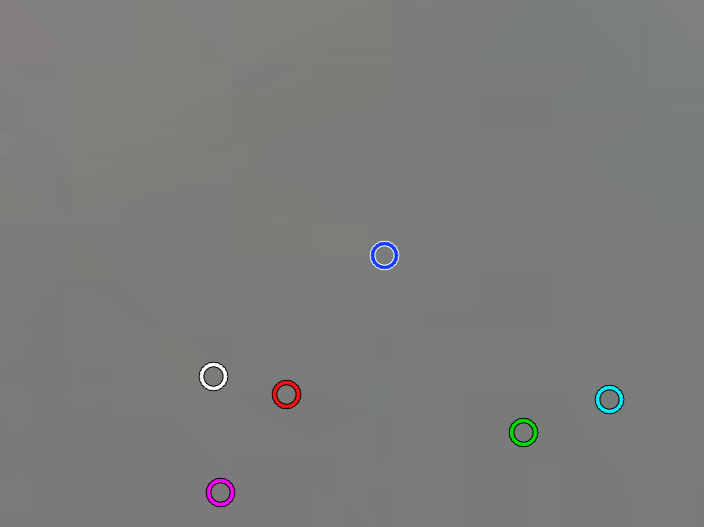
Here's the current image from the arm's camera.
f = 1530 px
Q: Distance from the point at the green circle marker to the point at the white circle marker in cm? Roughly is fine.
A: 8 cm or so.
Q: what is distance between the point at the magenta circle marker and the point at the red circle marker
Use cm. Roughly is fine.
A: My estimate is 3 cm.
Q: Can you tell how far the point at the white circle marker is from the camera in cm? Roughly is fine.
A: The point at the white circle marker sits about 35 cm away.
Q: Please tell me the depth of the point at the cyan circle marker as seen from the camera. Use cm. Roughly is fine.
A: Maybe 40 cm.
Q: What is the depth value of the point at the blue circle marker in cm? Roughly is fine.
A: 37 cm.
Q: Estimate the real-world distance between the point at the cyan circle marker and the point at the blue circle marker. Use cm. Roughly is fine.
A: Around 8 cm.
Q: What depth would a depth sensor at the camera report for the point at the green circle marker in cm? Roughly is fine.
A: About 38 cm from the camera.
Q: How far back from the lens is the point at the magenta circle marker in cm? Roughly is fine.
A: Estimated at 35 cm.
